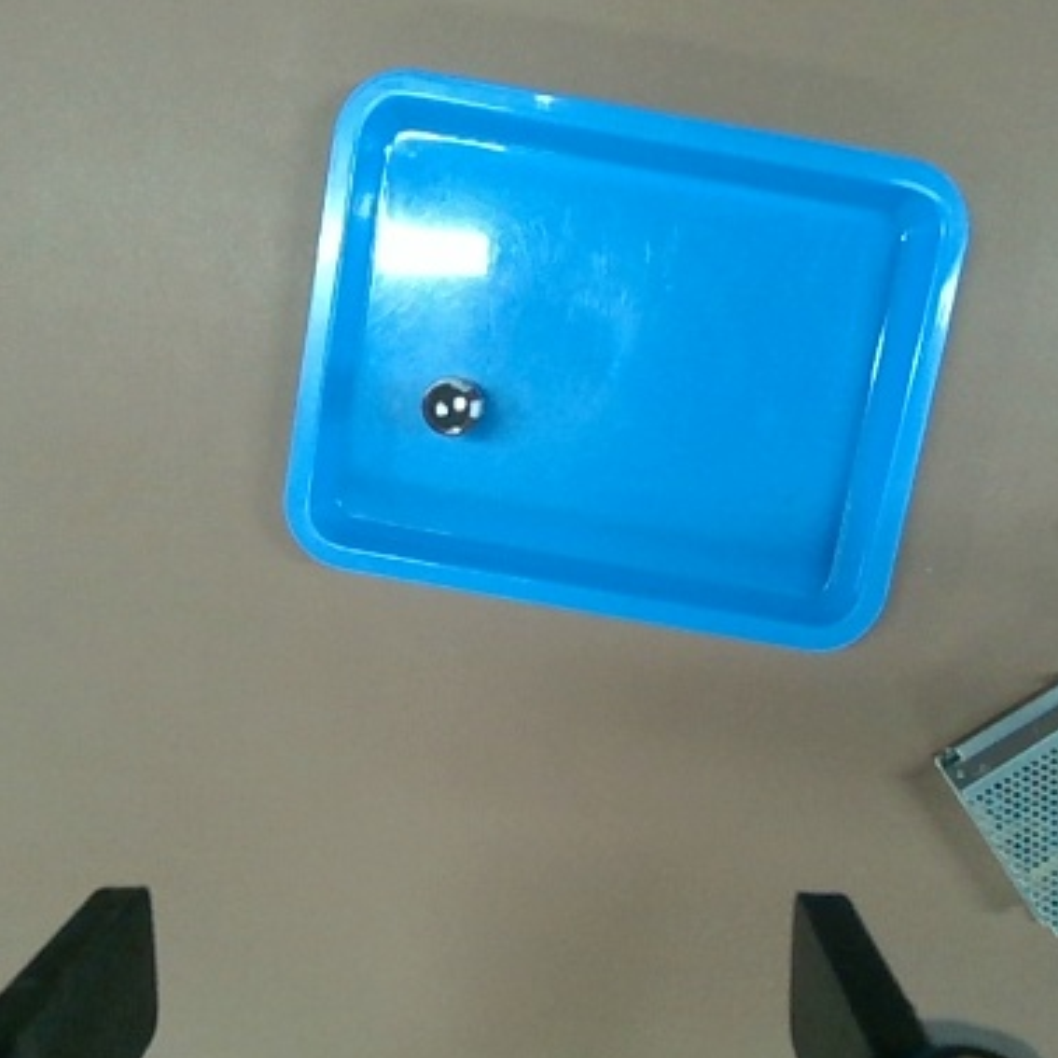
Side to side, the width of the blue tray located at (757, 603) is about 33cm.
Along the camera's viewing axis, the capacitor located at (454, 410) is 56cm out.
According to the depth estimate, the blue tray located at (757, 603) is 61cm from the camera.
